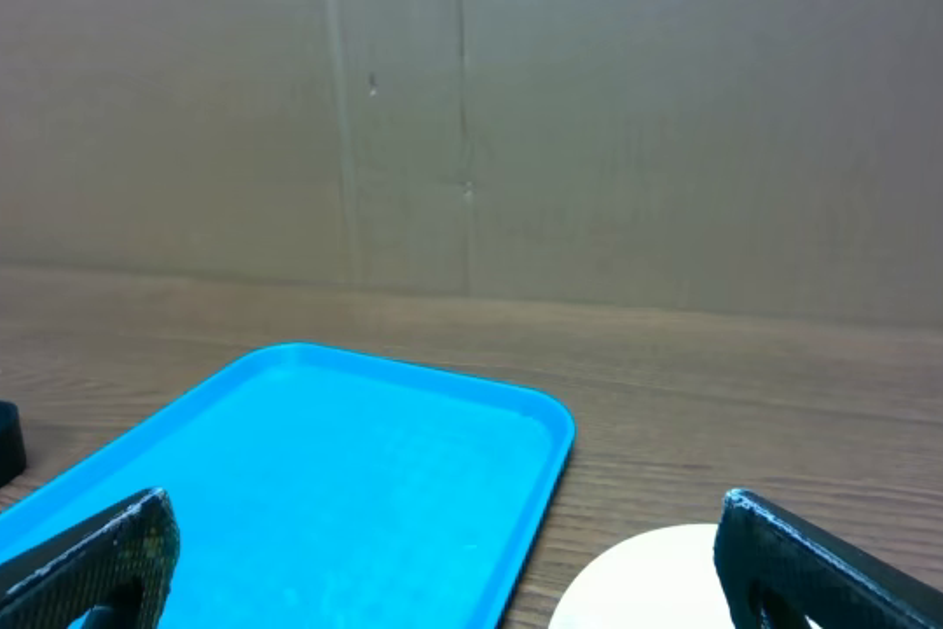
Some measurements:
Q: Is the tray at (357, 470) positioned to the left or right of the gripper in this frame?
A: left
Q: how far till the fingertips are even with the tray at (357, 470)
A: 0.228 m
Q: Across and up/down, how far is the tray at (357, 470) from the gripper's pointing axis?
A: left: 0.059 m / down: 0.182 m
